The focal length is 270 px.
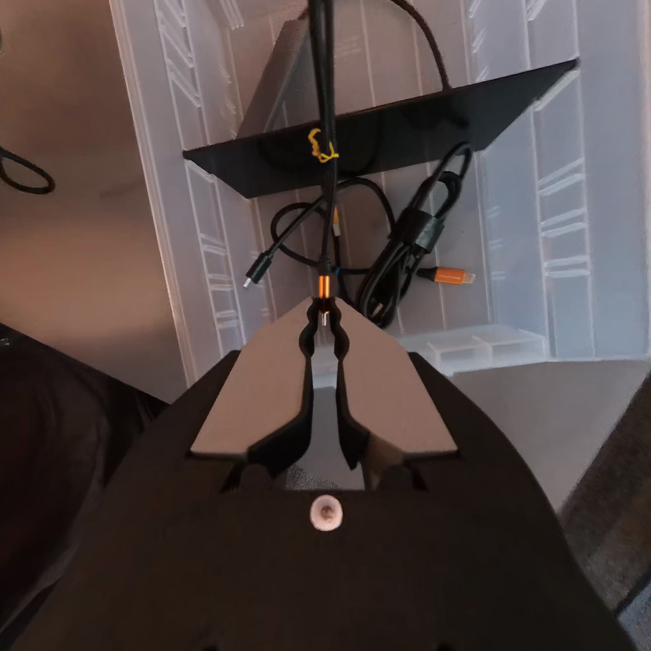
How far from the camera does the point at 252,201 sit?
0.734 ft

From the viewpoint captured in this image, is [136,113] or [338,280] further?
[338,280]

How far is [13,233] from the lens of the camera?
0.25 metres

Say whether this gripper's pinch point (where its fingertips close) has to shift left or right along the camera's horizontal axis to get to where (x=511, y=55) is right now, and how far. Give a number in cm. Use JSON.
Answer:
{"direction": "right", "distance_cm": 11.2}

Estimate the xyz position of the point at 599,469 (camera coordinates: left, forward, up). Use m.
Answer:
(-0.947, 0.943, -0.496)

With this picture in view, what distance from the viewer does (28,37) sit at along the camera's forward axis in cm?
23.2

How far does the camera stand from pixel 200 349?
0.15 m

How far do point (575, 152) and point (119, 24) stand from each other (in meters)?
0.22

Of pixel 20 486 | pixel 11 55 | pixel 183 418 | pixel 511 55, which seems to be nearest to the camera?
pixel 183 418

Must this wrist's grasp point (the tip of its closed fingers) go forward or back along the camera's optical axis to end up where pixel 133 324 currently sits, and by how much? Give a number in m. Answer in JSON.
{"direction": "forward", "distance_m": 0.098}

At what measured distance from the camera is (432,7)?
19.6cm

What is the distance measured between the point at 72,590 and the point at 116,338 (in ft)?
0.86

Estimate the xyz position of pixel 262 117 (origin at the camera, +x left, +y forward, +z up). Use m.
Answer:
(0.043, 0.189, 0.144)

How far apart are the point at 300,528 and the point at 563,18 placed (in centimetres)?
23.2

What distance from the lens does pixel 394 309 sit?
20.3 cm

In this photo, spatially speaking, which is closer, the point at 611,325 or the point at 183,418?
the point at 183,418

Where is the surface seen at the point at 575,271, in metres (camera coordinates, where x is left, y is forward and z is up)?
(-0.131, 0.143, 0.028)

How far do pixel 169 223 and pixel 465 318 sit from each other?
0.691 feet

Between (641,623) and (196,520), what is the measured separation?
6.028 ft

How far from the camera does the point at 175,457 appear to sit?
2.45 inches

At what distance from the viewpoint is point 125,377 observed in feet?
0.84

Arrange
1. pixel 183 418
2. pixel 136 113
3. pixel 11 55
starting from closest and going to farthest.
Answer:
1. pixel 183 418
2. pixel 136 113
3. pixel 11 55

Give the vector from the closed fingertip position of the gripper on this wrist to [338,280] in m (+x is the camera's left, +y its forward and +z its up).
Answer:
(-0.011, 0.064, 0.021)

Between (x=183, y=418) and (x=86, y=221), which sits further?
(x=86, y=221)

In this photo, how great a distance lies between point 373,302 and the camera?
214 millimetres

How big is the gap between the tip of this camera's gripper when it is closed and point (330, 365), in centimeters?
5.5

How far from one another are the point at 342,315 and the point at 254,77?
22.4cm
